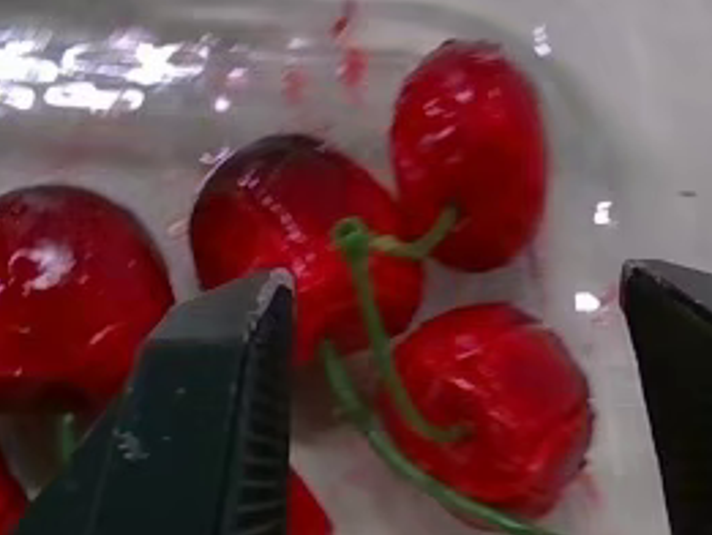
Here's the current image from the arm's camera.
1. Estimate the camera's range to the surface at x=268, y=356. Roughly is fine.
3 in
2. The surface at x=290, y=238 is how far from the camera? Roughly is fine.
5 in
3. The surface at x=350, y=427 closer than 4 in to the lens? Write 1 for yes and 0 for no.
0
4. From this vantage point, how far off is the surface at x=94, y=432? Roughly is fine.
3 in
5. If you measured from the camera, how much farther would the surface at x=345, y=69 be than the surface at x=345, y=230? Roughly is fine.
1 in
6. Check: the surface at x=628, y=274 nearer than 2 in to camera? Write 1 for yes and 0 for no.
0
